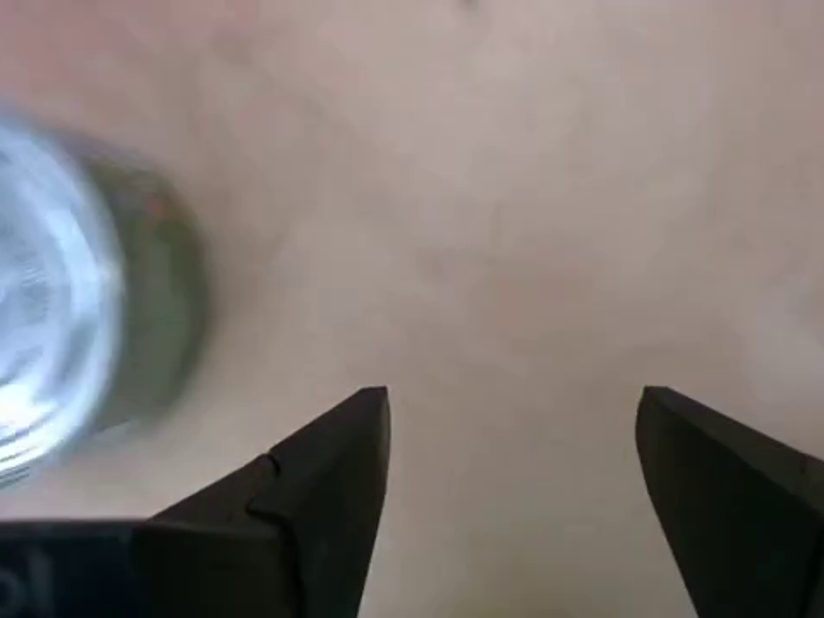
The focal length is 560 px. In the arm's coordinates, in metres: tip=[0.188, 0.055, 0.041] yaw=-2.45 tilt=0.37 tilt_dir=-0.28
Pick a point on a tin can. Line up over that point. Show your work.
Tin can: at (9, 309)
Going straight down, the gripper lands at: (528, 375)
Gap right in the image ≈ -0.111 m
Gap up in the image ≈ 0.018 m
Image right, in the arm's axes = (cos(yaw), sin(yaw)) = (cos(-2.45), sin(-2.45)) = (-0.770, -0.638)
Image up, in the arm's axes = (-sin(yaw), cos(yaw)) = (0.638, -0.770)
Move = gap right × image right + gap up × image up = -0.111 × (-0.770, -0.638) + 0.018 × (0.638, -0.770) = (0.097, 0.057) m
Target = tip + move = (0.188, 0.055) + (0.097, 0.057) = (0.285, 0.112) m
Distance to move = √(0.097² + 0.057²) = 0.113 m
Lined up before the move (within 0.02 m)? 0.113 ≥ 0.02, so no
